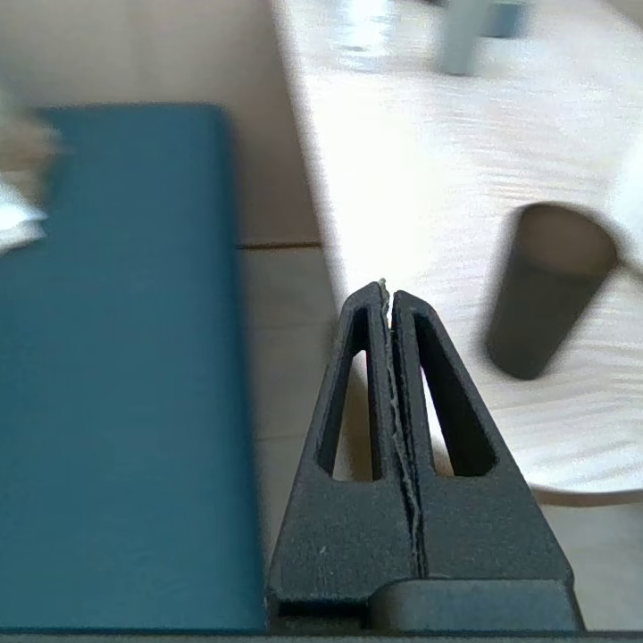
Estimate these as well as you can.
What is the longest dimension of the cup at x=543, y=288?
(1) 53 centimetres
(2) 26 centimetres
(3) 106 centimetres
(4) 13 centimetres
4
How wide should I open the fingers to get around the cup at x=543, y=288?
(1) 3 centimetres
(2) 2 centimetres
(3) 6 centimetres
3
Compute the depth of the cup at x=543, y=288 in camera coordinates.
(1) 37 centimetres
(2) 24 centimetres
1
